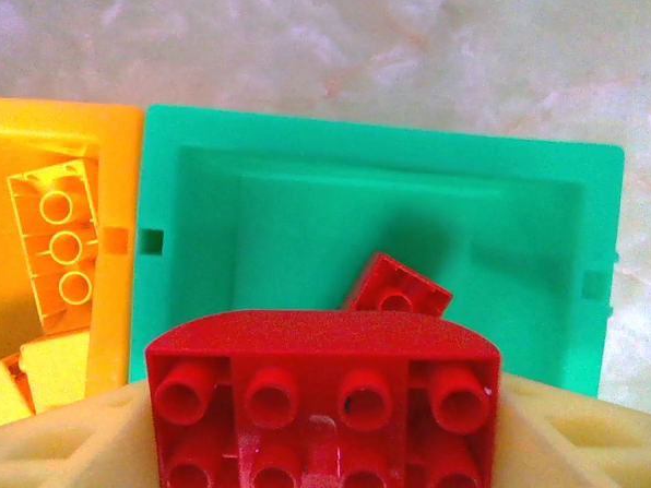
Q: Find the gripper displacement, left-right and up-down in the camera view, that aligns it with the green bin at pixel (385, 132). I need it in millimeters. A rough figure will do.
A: right 17, then up 49
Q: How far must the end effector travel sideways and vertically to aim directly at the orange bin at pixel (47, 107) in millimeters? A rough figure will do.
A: left 70, then up 54
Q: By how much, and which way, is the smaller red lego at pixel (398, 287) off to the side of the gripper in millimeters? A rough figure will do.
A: right 31
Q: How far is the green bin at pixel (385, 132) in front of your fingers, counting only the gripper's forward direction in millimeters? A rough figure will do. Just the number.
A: 37
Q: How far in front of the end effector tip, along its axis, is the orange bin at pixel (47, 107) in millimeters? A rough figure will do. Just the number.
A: 43
